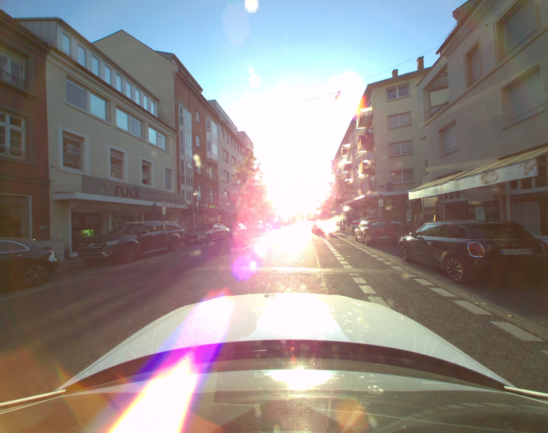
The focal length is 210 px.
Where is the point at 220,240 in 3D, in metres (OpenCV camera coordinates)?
(-4.83, 2.12, 17.37)

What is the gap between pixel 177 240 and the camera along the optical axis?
485 inches

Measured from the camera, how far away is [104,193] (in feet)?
35.9

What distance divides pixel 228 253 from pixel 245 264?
3415 mm

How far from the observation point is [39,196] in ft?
30.3

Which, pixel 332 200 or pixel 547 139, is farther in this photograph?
pixel 332 200

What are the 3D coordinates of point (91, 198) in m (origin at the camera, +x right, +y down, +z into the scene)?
(-9.32, -0.82, 10.24)

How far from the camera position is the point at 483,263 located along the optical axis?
4290 millimetres

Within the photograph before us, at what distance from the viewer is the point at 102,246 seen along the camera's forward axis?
27.1 feet

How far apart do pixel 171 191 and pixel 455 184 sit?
19950mm

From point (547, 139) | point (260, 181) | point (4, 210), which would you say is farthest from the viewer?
point (260, 181)

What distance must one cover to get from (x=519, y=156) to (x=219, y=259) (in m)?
12.6

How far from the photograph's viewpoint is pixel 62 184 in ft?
33.2

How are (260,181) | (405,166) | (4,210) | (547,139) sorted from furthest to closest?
(260,181) > (405,166) > (4,210) > (547,139)

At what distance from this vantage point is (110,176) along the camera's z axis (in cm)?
1264

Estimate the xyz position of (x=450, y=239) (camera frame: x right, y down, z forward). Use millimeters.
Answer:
(4568, 629, 5423)

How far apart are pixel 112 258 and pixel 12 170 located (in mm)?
5559

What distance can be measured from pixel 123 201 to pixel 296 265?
12770 mm

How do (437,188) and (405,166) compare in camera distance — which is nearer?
(437,188)

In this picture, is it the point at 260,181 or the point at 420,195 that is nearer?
the point at 420,195

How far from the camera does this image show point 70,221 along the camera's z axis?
10353 millimetres

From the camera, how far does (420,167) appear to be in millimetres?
21451

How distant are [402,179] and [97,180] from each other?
26.2 m
